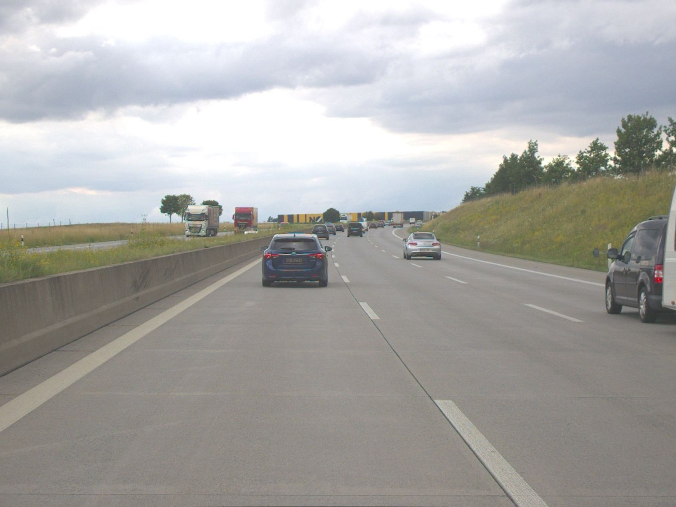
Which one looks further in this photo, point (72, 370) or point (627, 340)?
point (627, 340)

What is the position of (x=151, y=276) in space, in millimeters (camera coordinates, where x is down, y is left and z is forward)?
(457, 3709, 28651)

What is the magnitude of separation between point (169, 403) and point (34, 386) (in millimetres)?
2091

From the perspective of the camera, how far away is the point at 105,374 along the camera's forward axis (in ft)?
49.7

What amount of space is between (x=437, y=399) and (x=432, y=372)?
240 centimetres

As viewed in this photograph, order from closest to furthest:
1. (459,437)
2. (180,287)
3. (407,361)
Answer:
(459,437)
(407,361)
(180,287)

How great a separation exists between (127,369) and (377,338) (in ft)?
18.2

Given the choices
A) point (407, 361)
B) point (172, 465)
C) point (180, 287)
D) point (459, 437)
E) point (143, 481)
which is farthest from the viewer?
point (180, 287)

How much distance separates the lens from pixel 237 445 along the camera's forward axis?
33.7 ft

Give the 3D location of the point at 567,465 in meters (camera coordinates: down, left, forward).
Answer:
(1.39, -1.51, 9.60)

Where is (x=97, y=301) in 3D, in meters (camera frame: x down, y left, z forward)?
(0.72, 3.60, 21.58)

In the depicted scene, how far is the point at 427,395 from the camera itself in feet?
44.6

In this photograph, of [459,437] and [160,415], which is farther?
[160,415]

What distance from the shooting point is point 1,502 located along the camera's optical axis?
26.9ft

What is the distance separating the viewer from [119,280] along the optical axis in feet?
78.9

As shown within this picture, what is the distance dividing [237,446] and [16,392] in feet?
12.9

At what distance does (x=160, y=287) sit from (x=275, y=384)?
15888mm

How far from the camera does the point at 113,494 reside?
8.47 m

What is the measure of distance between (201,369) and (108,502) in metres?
7.89

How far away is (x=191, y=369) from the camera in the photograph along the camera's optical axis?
1600 cm

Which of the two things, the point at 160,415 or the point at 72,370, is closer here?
the point at 160,415

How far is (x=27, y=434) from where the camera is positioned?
1076cm

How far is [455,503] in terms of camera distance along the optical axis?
8173 millimetres
